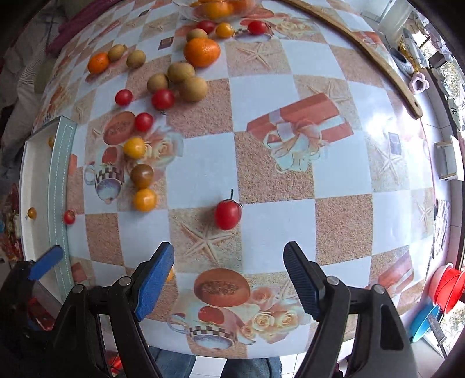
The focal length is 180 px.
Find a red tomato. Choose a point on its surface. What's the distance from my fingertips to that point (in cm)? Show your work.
Where the fingertips would meet: at (229, 247), depth ≈ 12.9 cm
Red tomato: at (227, 214), depth ≈ 13.2 cm
Forward = object depth − fingertip depth = 13.2 − 12.9 = 0.3 cm
Right of the fingertips ≈ -0.2 cm
Down from the fingertips ≈ -2.5 cm
Distance = √(forward² + right² + down²) = √(0.3² + (-0.2)² + (-2.5)²) = 2.5 cm
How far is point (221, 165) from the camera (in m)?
0.151
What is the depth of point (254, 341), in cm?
14.0
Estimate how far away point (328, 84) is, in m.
0.136
